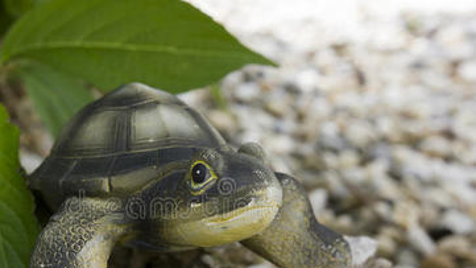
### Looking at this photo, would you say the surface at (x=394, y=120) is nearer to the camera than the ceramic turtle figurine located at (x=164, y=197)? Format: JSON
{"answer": false}

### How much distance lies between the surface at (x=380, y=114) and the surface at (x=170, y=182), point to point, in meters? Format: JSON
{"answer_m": 0.513}

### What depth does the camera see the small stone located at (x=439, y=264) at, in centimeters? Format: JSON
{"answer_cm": 58.2}

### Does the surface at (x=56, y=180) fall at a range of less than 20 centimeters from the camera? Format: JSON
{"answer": false}

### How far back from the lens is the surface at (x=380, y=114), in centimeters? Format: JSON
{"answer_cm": 79.6}

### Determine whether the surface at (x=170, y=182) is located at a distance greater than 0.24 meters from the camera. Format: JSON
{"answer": true}

